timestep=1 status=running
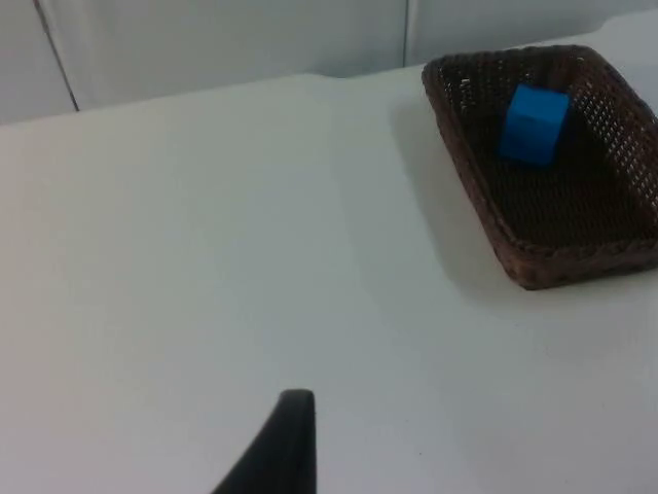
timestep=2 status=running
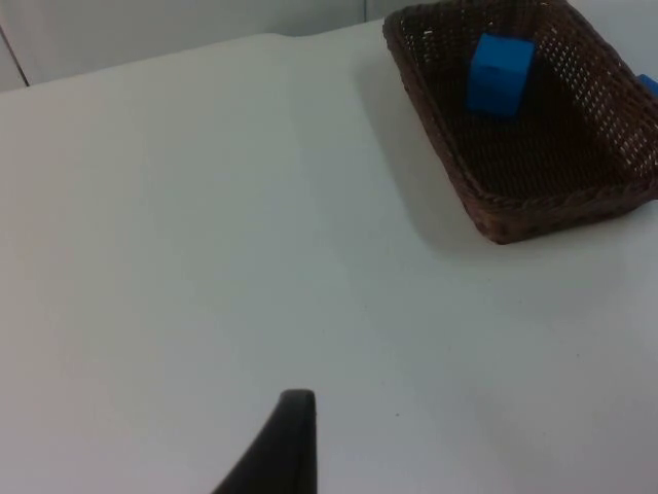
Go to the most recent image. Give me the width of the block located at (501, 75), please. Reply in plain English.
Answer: Probably around 5.0 centimeters.
